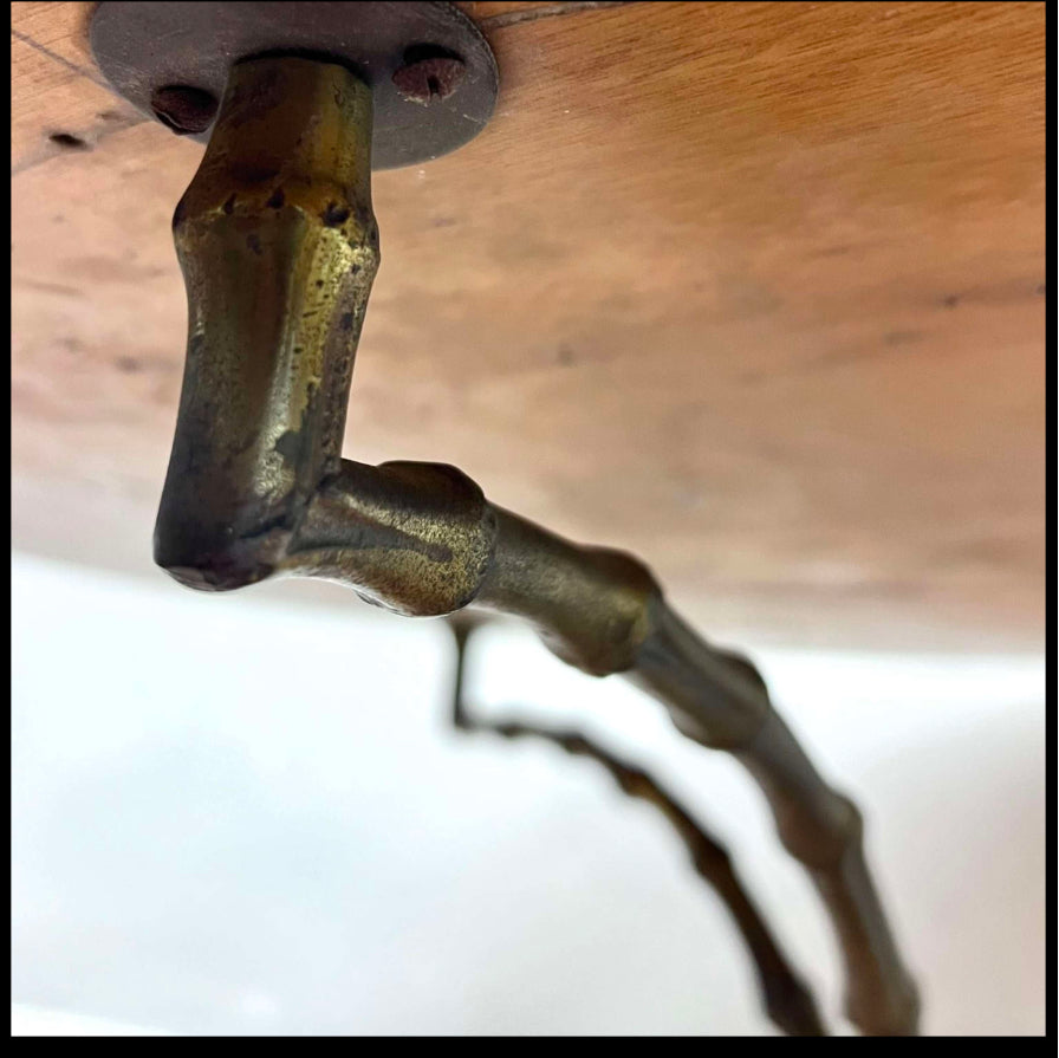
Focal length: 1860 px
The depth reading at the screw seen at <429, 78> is eighteen centimetres.
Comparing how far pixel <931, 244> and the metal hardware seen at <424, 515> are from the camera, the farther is pixel <931, 244>.
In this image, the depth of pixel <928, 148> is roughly twenty centimetres.
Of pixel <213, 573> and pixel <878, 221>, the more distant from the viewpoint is pixel <878, 221>.
